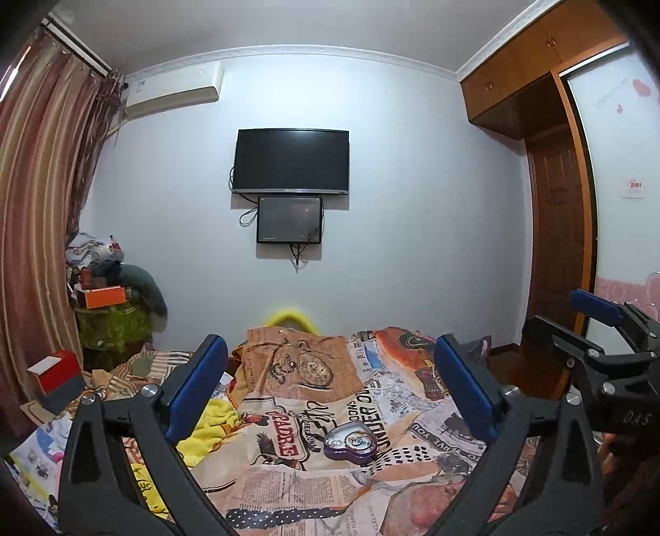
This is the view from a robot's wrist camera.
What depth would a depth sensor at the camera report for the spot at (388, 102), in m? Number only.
1.59
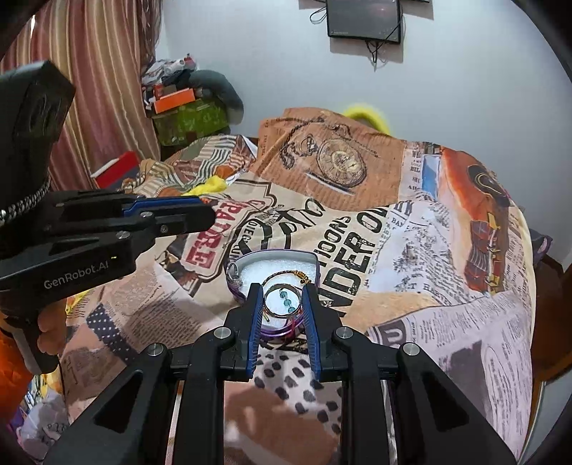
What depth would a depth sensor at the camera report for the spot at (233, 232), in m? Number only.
0.31
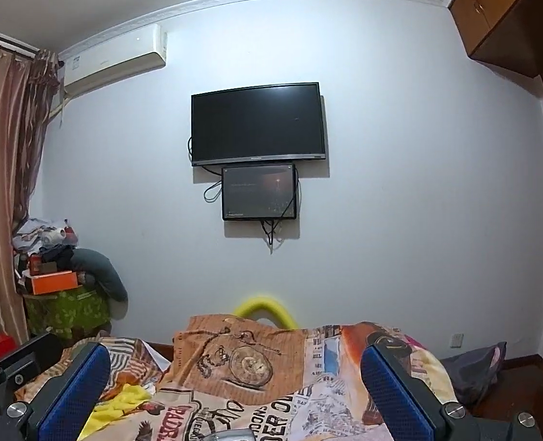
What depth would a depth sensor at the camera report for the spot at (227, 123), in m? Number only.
1.59
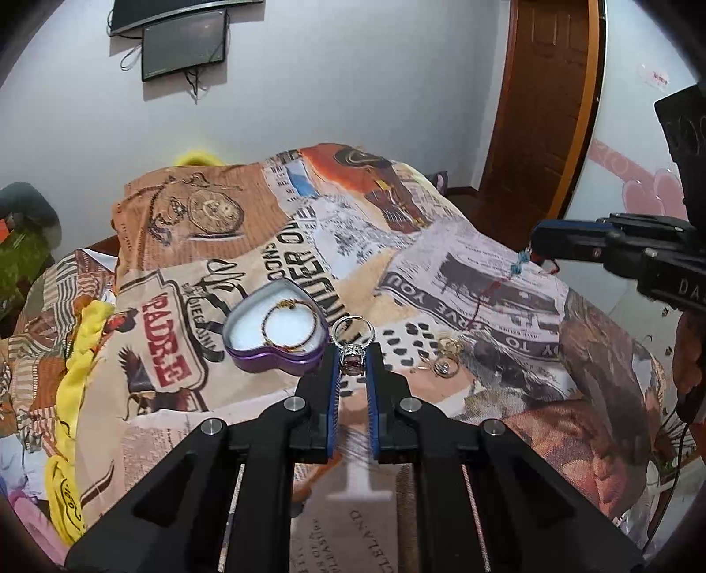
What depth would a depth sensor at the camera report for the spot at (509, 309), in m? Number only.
0.28
